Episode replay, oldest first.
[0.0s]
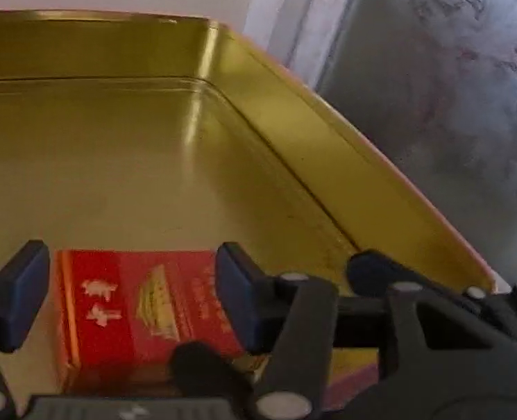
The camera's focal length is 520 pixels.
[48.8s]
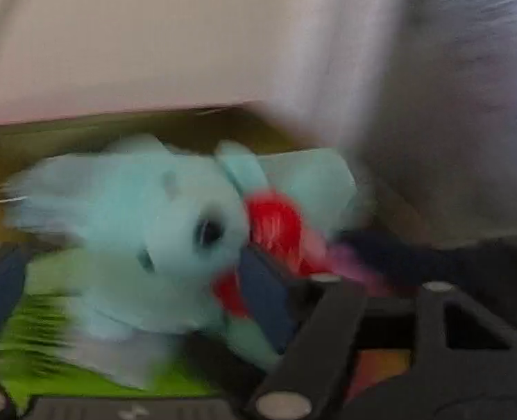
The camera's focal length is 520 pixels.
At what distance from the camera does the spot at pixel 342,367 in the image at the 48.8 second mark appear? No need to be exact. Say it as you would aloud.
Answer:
eight centimetres
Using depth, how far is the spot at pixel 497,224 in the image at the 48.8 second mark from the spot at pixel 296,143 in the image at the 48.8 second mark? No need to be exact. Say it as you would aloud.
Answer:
twenty-six centimetres
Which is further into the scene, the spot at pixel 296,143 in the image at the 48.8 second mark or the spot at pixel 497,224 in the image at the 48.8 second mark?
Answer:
the spot at pixel 497,224 in the image at the 48.8 second mark
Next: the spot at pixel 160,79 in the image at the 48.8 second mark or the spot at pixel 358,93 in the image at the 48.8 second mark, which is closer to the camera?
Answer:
the spot at pixel 160,79 in the image at the 48.8 second mark
